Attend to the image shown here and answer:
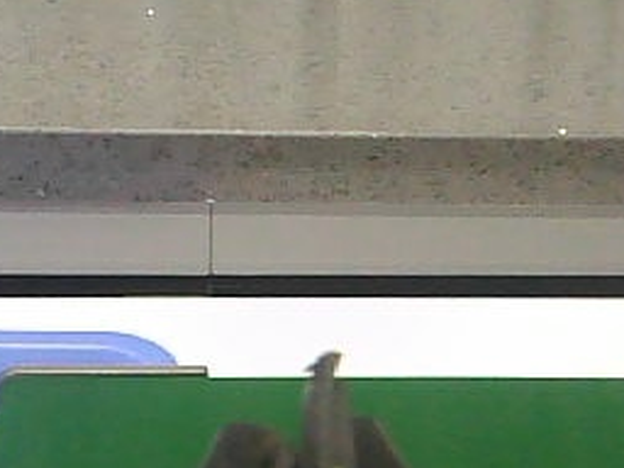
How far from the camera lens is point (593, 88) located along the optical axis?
0.646 m

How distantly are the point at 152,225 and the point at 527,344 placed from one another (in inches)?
7.84

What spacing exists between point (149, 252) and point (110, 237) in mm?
22

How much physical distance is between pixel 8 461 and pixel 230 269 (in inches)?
9.65

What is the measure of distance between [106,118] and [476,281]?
211 mm

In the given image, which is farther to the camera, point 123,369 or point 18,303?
point 18,303

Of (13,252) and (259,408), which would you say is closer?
(259,408)

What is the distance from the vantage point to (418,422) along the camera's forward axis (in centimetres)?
42.2

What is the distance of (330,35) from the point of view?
2.363ft

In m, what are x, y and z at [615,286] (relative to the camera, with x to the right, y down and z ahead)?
(0.162, 0.028, 0.641)

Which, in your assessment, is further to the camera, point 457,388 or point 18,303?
point 18,303

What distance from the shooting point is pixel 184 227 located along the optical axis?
0.615 meters

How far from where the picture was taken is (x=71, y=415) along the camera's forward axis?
0.419m

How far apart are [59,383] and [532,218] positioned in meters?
0.280

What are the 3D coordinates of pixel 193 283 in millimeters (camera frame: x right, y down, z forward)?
(-63, 27, 634)

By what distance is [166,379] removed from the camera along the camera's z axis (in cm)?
44.0

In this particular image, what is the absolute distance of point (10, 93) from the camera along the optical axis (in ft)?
2.020

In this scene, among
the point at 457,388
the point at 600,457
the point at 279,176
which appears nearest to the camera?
the point at 600,457

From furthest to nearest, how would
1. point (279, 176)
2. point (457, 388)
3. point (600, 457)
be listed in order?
point (279, 176) → point (457, 388) → point (600, 457)

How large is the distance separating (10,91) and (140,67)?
0.075 m

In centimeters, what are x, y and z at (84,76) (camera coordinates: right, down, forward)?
(-12.3, -8.5, 64.4)

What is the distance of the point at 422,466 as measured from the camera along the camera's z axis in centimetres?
40.1

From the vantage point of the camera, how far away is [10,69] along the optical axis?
0.648m
